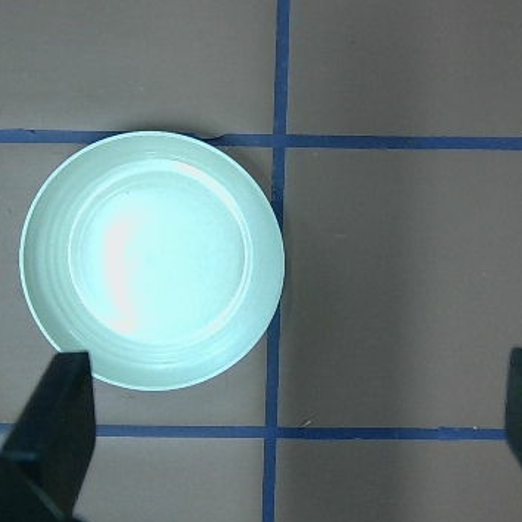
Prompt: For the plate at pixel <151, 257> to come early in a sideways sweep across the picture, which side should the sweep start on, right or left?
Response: left

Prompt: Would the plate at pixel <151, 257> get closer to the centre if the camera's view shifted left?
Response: yes

